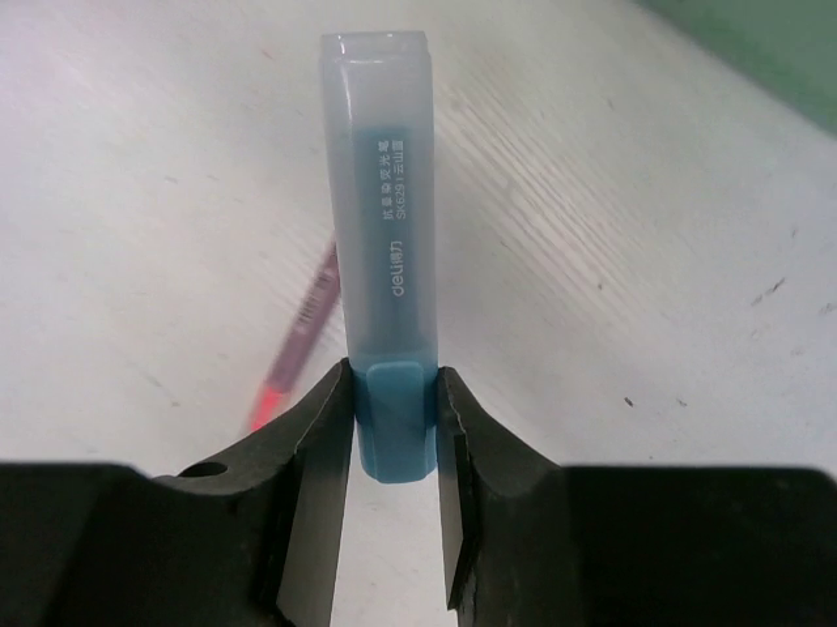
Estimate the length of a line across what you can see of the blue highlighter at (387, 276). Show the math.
Real span ≈ 11.3 cm
Opposite edges: (374, 33), (398, 482)
Span in the image = √((398 - 374)² + (482 - 33)²) = 450 px
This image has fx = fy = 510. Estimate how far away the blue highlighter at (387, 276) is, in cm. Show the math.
Depth = focal length · real span / span in the image = 510 · 11.3 / 450 = 12.8 cm
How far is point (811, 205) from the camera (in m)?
0.197
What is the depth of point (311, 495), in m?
0.083
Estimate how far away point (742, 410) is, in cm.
21.7
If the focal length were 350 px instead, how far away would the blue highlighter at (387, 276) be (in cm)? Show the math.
Depth = focal length · real span / span in the image = 350 · 11.3 / 450 = 8.8 cm
